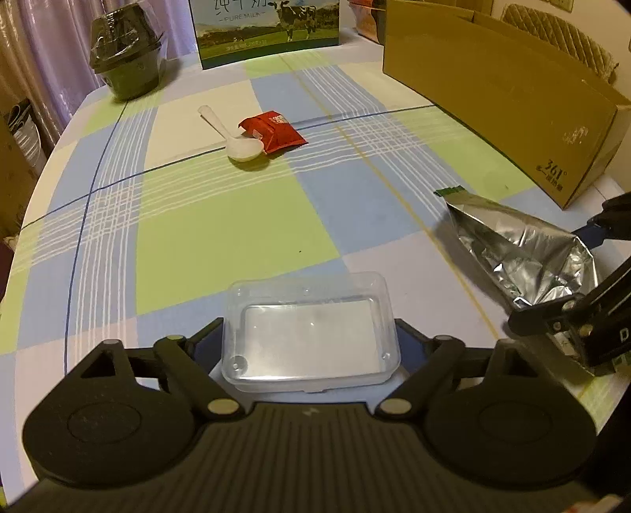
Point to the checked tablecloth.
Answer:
[197, 236]

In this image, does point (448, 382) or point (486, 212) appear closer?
point (448, 382)

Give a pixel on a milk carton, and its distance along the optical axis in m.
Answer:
(268, 31), 0.423 m

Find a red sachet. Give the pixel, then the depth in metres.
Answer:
[276, 131], 0.271 metres

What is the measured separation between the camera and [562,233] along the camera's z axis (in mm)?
139

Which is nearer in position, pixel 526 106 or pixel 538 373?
pixel 538 373

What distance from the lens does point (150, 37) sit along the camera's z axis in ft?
1.09

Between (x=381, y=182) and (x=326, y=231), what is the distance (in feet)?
0.24

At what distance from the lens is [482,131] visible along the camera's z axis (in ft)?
0.93

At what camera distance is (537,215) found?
0.22 metres

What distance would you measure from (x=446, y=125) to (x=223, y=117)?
271mm

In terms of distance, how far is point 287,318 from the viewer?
140 mm

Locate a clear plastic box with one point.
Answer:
[311,335]

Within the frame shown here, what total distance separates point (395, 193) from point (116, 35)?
1.537 feet

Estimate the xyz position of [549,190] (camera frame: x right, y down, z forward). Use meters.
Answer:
(0.249, -0.063, 0.227)

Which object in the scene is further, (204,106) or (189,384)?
(204,106)

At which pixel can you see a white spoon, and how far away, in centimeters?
[234,142], 28.1 centimeters

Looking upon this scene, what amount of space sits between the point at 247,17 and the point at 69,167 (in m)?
0.38

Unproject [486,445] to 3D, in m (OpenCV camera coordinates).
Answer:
(0.035, 0.039, 0.042)

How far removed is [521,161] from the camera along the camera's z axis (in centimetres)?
25.0

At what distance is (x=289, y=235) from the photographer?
0.698 feet

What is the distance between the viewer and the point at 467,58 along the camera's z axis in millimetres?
246

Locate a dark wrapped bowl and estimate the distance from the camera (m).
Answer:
(126, 59), 0.322 m
